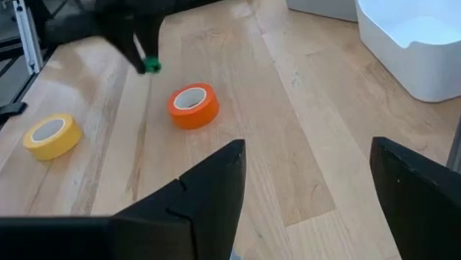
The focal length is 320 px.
Input: How far am I from the orange tape roll at <192, 102>, measured at the fingertips?
A: 697 mm B: 3287 mm C: 1513 mm D: 321 mm
Output: D
Input: How far does the arm still need to advance before the fingertips are even with the yellow roll at <54, 134>?
A: 544 mm B: 252 mm
Output: B
Input: Looking at the image, how far left or right of the fingertips is the yellow roll at <54, 134>?
A: 285 mm left B: 285 mm right
Output: A
